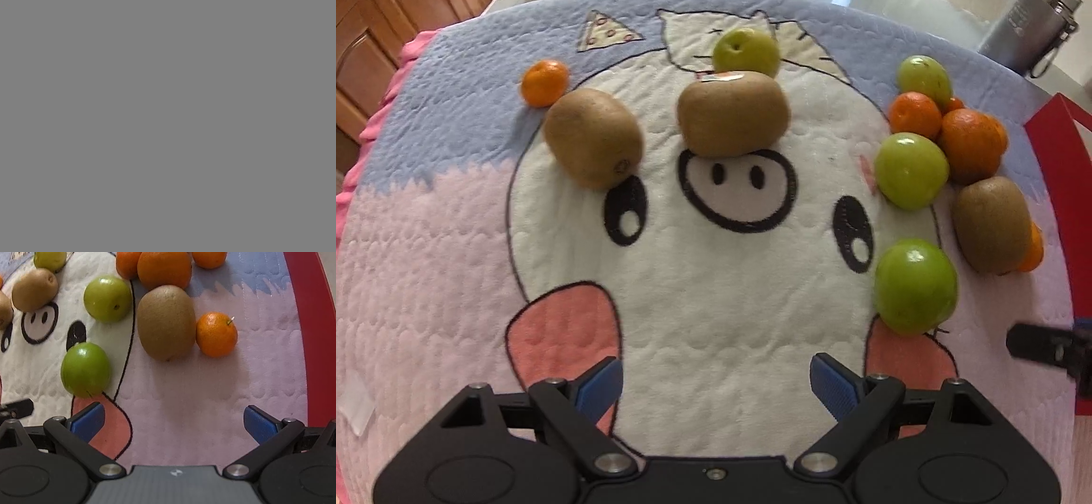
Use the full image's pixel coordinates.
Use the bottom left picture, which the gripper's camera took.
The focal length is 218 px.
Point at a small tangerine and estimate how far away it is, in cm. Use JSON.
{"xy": [217, 334], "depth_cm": 17.6}
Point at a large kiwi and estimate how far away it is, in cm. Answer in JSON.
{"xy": [166, 322], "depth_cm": 16.6}
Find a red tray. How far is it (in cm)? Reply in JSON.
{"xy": [317, 311], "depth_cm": 15.6}
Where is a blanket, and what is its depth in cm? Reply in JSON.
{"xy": [204, 381], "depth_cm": 19.6}
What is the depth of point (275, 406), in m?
0.181
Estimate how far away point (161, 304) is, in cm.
16.7
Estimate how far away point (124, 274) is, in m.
0.219
